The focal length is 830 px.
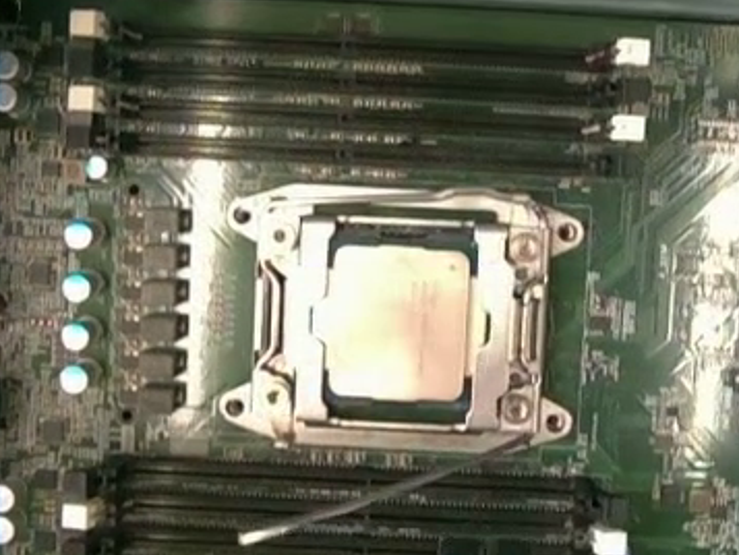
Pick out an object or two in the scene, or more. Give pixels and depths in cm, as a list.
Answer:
- cpu cover (278, 315): 23.8 cm

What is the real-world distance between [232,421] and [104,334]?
0.148 ft

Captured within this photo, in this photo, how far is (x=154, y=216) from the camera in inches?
9.37

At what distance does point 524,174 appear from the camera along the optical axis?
233 millimetres

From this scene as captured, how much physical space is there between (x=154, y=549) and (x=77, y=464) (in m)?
0.03

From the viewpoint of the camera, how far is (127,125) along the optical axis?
23.9cm

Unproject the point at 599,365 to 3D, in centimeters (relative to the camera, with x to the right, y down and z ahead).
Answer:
(6.8, 2.6, 23.8)

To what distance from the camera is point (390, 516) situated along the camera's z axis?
0.24 meters

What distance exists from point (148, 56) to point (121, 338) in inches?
3.21

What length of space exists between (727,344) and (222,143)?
158 millimetres

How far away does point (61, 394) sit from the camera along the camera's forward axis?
0.816 ft

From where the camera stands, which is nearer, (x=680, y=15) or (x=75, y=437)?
(x=680, y=15)

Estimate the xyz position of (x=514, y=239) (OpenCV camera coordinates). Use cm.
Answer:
(4.1, -1.1, 23.0)

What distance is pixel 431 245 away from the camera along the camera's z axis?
0.23 metres

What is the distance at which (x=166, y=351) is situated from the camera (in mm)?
243

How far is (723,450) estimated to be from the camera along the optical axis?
0.24m
